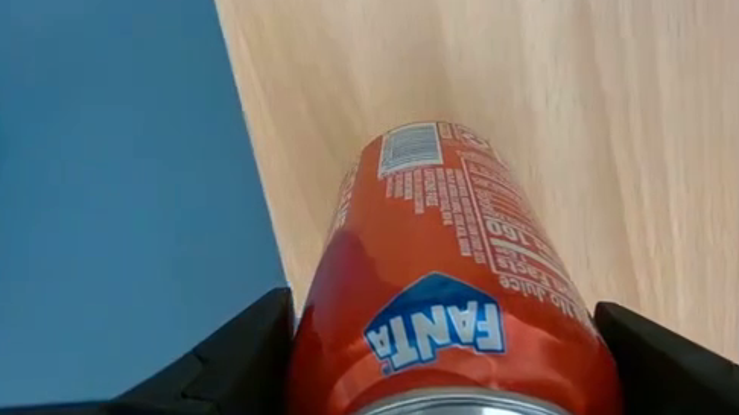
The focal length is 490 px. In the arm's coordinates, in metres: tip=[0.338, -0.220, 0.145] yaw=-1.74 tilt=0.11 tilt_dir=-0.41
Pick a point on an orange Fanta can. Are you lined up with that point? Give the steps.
Orange Fanta can: pixel (446, 300)
Spot straight below the gripper: (454, 324)
Gap right in the image: about -0.006 m
Gap up in the image: about 0.017 m
Image right, in the arm's axes = (cos(yaw), sin(yaw)) = (cos(-1.74), sin(-1.74)) = (-0.168, -0.986)
Image up, in the arm's axes = (-sin(yaw), cos(yaw)) = (0.986, -0.168)
Move = gap right * image right + gap up * image up = -0.006 * (-0.168, -0.986) + 0.017 * (0.986, -0.168) = (0.018, 0.003) m
Goal = tip + move = (0.338, -0.220) + (0.018, 0.003) = (0.356, -0.217) m
Distance to move = sqrt(0.018^2 + 0.003^2) = 0.018 m
Lined up (within 0.02 m)? 0.018 < 0.02, so yes
